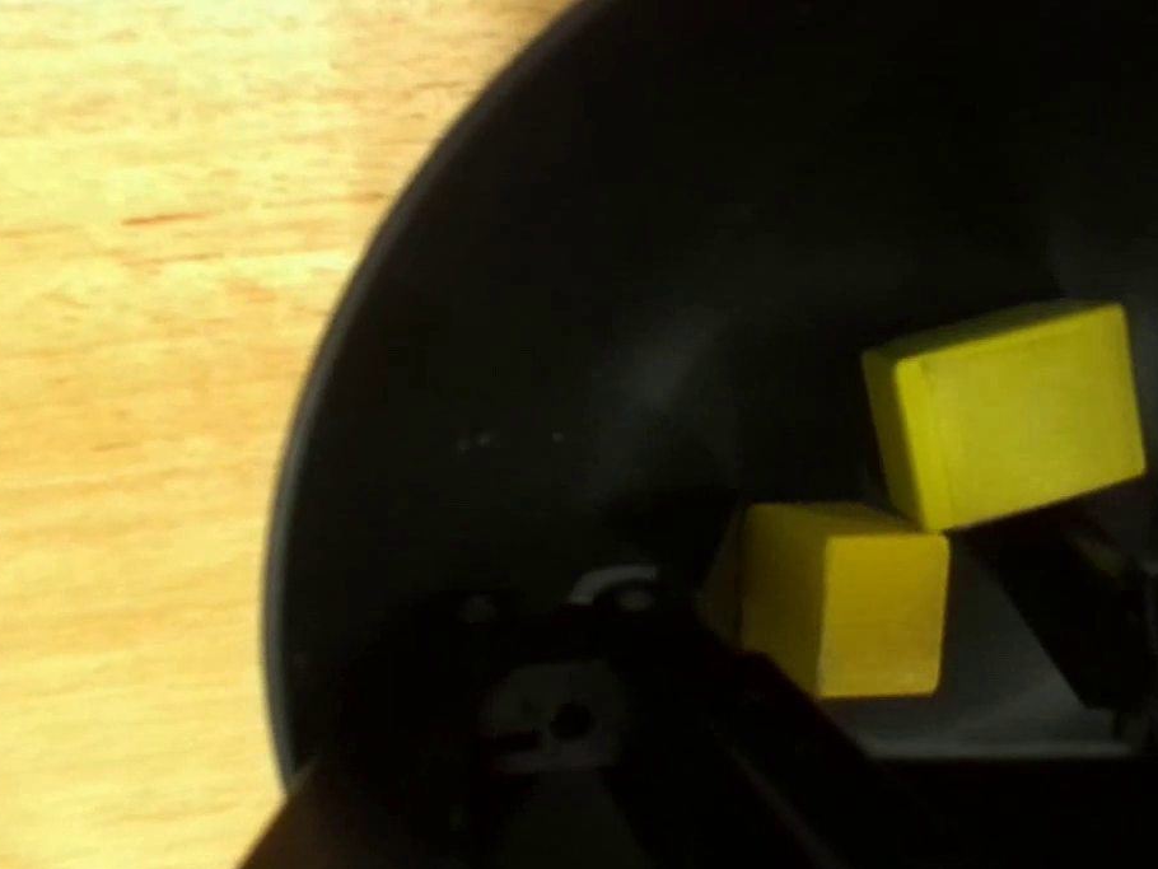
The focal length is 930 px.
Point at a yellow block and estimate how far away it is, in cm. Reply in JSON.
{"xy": [1004, 402], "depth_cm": 14.1}
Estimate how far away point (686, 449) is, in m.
0.154
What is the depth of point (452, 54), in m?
0.142
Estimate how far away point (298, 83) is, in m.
0.141
